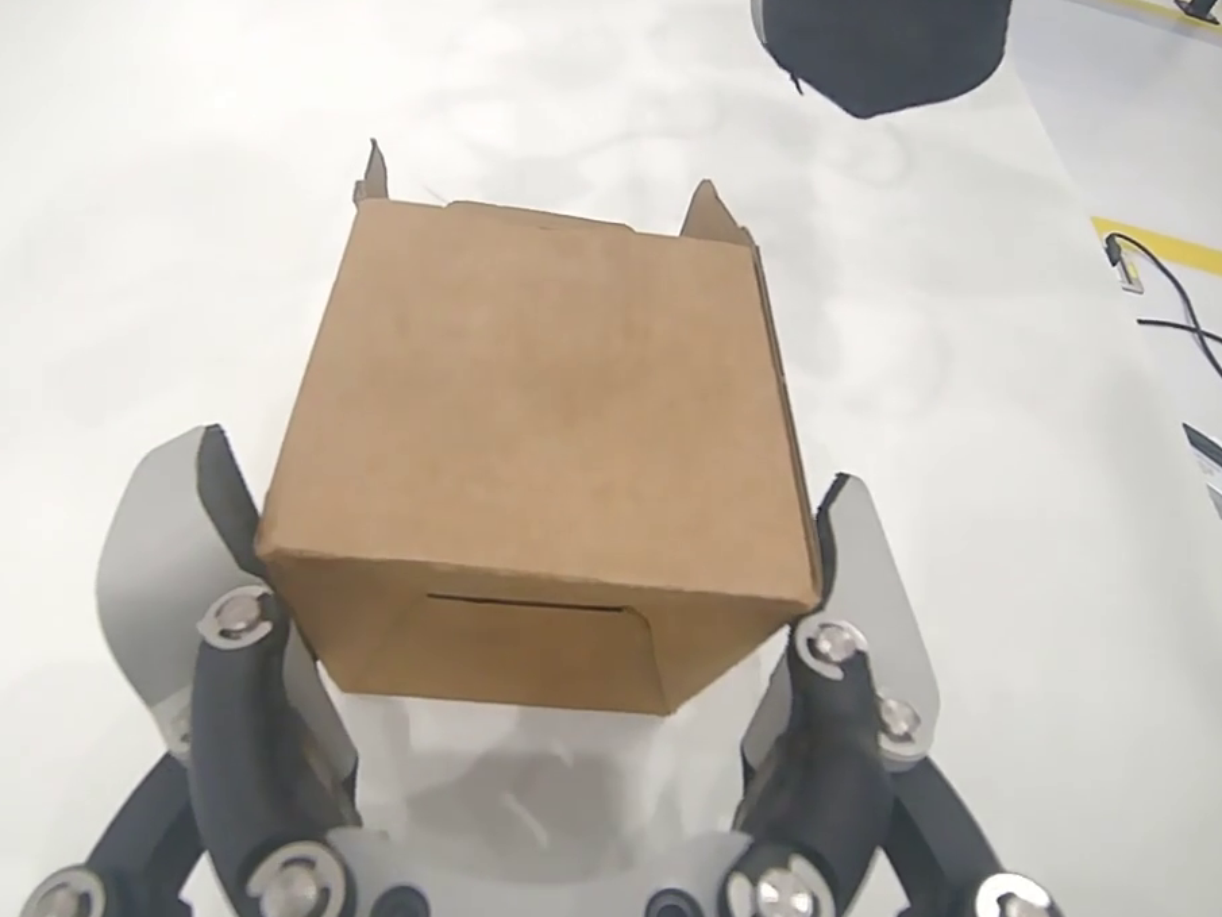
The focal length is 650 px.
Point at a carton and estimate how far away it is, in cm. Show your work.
Location: (540, 377)
Edge pixels: (277, 464), (797, 445)
Span in the image = sqrt((797 - 277)**2 + (464 - 445)**2) = 520 px
Real span ~ 8.3 cm
Distance from the camera = focal length * real span / span in the image = 650 * 8.3 / 520 = 10.4 cm
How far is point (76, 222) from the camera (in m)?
0.234
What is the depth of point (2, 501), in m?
0.171
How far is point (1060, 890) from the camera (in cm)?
14.5
